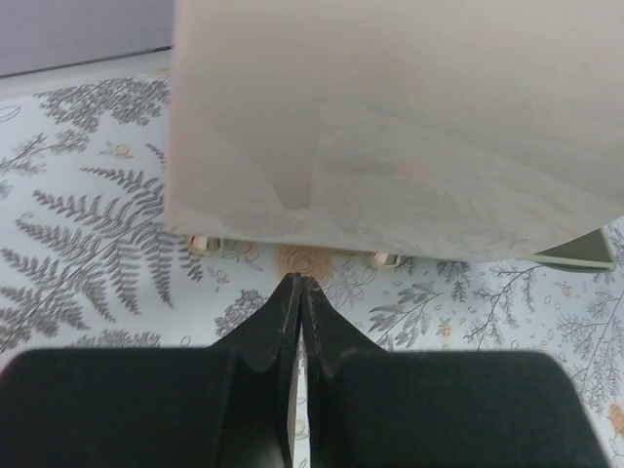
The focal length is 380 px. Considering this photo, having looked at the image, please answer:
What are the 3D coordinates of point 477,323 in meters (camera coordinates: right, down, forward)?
(0.134, 0.066, 0.295)

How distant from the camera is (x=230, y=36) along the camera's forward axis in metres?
0.087

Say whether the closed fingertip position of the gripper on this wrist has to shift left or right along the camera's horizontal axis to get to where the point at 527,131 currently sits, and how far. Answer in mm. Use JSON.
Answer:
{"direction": "right", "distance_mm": 70}

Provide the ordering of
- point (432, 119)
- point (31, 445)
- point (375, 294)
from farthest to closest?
point (375, 294) > point (432, 119) > point (31, 445)

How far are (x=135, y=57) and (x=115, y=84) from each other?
0.034 metres

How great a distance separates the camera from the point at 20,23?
0.231 meters

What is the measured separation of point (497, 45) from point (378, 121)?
0.113 ft

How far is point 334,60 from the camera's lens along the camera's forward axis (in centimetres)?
9.4

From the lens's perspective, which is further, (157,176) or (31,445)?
(157,176)

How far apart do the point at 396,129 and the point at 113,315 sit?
17.6cm

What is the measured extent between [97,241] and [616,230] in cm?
50.8

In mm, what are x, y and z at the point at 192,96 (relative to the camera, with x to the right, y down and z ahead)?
(-30, -38, 101)

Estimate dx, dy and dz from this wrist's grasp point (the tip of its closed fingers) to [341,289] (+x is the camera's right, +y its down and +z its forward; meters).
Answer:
(0.027, 0.017, 0.114)

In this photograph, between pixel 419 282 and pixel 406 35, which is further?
pixel 419 282

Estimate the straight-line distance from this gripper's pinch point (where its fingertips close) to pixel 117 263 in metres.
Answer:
0.126

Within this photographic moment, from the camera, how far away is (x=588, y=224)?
0.173 meters

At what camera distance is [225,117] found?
0.108 meters

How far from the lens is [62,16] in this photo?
242 mm

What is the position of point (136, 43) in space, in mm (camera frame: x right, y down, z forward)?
(-128, -147, 287)

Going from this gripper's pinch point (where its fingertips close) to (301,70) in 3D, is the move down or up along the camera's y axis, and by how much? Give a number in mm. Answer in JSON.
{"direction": "up", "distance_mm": 60}

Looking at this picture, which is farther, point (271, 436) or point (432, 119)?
point (432, 119)

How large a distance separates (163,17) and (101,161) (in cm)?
13.0

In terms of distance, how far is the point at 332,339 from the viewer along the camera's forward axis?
85 millimetres

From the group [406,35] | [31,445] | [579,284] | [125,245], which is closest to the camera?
[31,445]

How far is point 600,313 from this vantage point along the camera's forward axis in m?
0.352

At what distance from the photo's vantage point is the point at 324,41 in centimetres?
8.9

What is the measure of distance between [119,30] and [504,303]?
1.194 feet
